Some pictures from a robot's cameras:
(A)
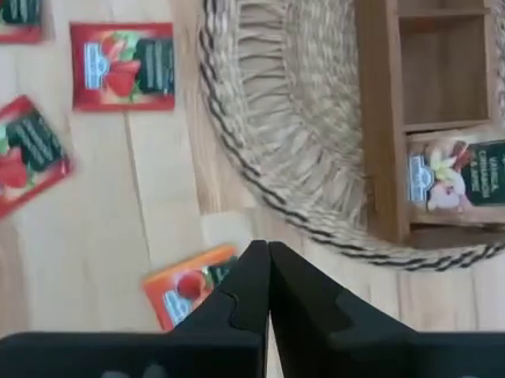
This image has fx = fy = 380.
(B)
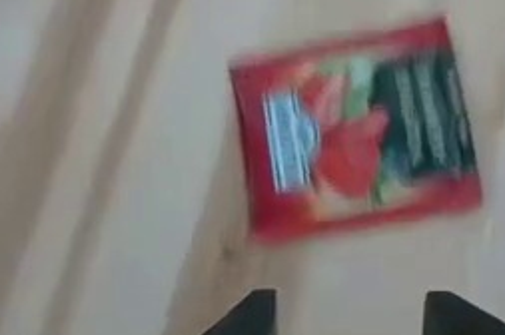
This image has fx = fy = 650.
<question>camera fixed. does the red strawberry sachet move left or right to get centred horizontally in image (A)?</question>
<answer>Right.</answer>
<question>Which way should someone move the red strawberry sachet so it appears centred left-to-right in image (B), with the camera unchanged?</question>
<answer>Left.</answer>
